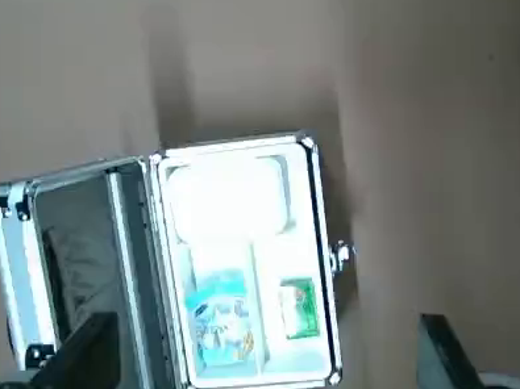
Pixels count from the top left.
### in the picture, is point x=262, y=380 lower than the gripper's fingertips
Yes

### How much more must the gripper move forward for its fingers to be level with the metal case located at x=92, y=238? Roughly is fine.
About 275 millimetres

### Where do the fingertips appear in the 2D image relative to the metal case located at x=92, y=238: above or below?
Below

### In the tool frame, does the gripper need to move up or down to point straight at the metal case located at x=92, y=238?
Down

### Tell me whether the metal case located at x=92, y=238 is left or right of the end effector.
Left

